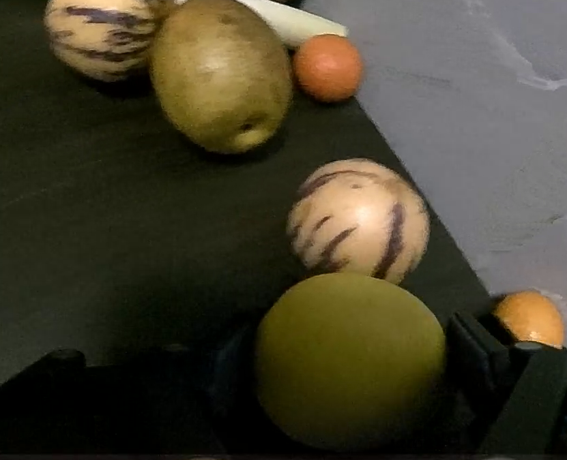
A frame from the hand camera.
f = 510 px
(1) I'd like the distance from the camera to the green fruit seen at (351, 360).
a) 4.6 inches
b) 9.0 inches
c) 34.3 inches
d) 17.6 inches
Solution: a
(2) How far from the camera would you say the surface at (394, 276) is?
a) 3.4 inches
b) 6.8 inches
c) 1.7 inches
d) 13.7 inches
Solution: b
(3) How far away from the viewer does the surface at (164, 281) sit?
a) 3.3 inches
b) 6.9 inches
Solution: b
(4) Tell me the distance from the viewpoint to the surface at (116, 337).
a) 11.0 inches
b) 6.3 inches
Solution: b
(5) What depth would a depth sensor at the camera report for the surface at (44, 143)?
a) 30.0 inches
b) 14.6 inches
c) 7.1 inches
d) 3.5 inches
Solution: c
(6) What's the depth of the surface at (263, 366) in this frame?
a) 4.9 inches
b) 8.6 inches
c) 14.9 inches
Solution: a
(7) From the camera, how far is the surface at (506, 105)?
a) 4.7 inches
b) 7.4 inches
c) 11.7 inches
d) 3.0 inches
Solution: b
